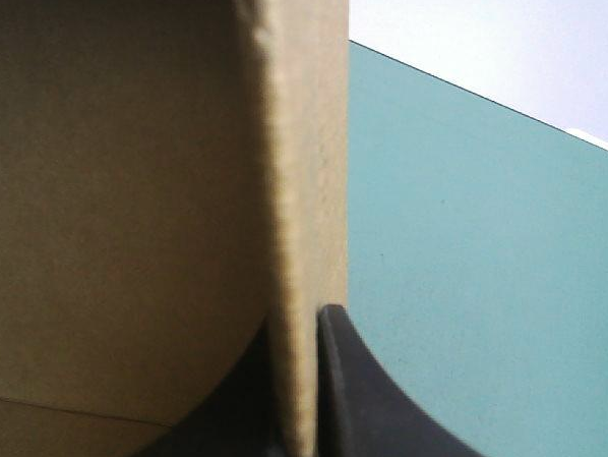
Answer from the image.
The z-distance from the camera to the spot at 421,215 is 19 inches.
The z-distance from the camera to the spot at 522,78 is 22 inches.
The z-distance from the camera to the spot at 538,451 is 17 inches.
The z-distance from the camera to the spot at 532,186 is 20 inches.
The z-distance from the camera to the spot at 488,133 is 21 inches.
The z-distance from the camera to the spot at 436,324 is 17 inches.
